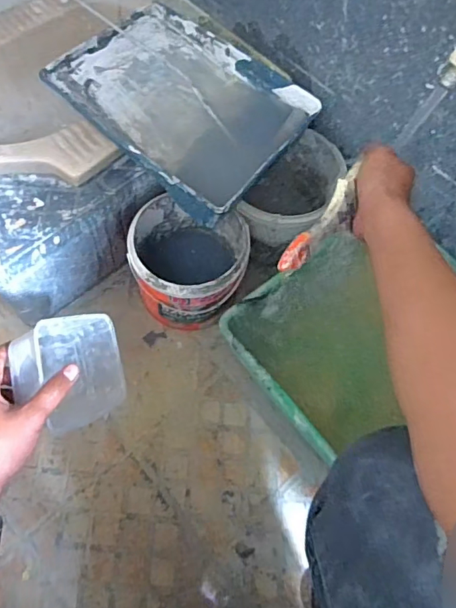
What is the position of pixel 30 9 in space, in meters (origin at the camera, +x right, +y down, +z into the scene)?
(-0.359, -0.536, 0.813)

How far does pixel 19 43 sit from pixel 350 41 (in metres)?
0.57

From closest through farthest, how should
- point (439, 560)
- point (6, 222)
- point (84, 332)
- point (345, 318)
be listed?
point (439, 560) → point (84, 332) → point (6, 222) → point (345, 318)

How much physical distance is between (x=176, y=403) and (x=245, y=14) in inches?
27.71

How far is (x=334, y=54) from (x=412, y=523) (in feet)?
2.24

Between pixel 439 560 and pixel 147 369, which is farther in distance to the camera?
pixel 147 369

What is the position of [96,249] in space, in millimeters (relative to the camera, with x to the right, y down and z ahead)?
(-221, -93, 797)

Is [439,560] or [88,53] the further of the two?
[88,53]

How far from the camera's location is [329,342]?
2.586 ft

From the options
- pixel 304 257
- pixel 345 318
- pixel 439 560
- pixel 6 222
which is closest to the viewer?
pixel 439 560

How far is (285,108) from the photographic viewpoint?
0.79m

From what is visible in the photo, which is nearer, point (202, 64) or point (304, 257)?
point (304, 257)

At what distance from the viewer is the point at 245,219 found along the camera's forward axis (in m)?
0.77

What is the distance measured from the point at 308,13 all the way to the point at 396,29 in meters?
0.16

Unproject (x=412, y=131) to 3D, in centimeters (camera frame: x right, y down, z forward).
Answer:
(28.5, -27.1, 75.9)

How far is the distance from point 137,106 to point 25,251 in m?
0.28

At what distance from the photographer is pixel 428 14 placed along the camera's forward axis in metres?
0.62

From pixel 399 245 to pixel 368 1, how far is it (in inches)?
16.41

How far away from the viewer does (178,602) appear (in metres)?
0.73

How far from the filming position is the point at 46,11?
2.700ft

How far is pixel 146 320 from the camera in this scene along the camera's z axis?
2.889 feet

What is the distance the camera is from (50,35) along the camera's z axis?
0.84 m

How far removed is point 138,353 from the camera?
2.804 ft
